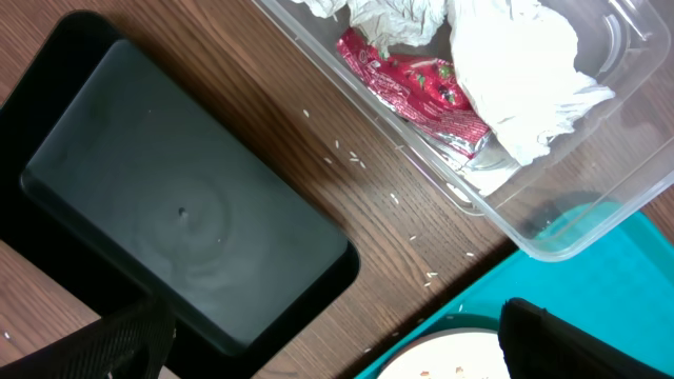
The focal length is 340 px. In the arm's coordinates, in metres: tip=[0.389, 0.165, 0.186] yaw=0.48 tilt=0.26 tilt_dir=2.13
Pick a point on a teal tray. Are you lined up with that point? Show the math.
Teal tray: at (605, 290)
Spot straight below the gripper: (341, 186)
Offset right in the picture ≈ 0.228 m
Offset up in the picture ≈ -0.086 m
Picture right, in the arm's axes = (cos(yaw), sin(yaw)) = (cos(0.48), sin(0.48)) = (0.887, 0.462)
Picture up, in the arm's axes = (-sin(yaw), cos(yaw)) = (-0.462, 0.887)
Move = offset right · picture right + offset up · picture up = 0.228 · (0.887, 0.462) + (-0.086) · (-0.462, 0.887) = (0.242, 0.029) m
Target = tip + move = (0.389, 0.165) + (0.242, 0.029) = (0.631, 0.194) m
Length of the move = √(0.242² + 0.029²) = 0.244 m
Lined up (within 0.02 m)? 0.244 ≥ 0.02, so no
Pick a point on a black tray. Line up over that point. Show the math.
Black tray: at (74, 252)
Spot straight below the gripper: (341, 186)
Offset right in the picture ≈ -0.232 m
Offset up in the picture ≈ -0.061 m
Picture right, in the arm's axes = (cos(yaw), sin(yaw)) = (cos(0.48), sin(0.48)) = (0.887, 0.462)
Picture up, in the arm's axes = (-sin(yaw), cos(yaw)) = (-0.462, 0.887)
Move = offset right · picture right + offset up · picture up = -0.232 · (0.887, 0.462) + (-0.061) · (-0.462, 0.887) = (-0.178, -0.161) m
Target = tip + move = (0.389, 0.165) + (-0.178, -0.161) = (0.211, 0.004) m
Length of the move = √((-0.178)² + (-0.161)²) = 0.240 m
Already lined up (within 0.02 m)? 0.240 ≥ 0.02, so no
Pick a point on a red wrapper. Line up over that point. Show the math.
Red wrapper: at (411, 80)
Spot straight below the gripper: (341, 186)
Offset right in the picture ≈ 0.047 m
Offset up in the picture ≈ 0.082 m
Picture right, in the arm's axes = (cos(yaw), sin(yaw)) = (cos(0.48), sin(0.48)) = (0.887, 0.462)
Picture up, in the arm's axes = (-sin(yaw), cos(yaw)) = (-0.462, 0.887)
Move = offset right · picture right + offset up · picture up = 0.047 · (0.887, 0.462) + 0.082 · (-0.462, 0.887) = (0.004, 0.094) m
Target = tip + move = (0.389, 0.165) + (0.004, 0.094) = (0.393, 0.259) m
Length of the move = √(0.004² + 0.094²) = 0.094 m
Already lined up (within 0.02 m)? 0.094 ≥ 0.02, so no
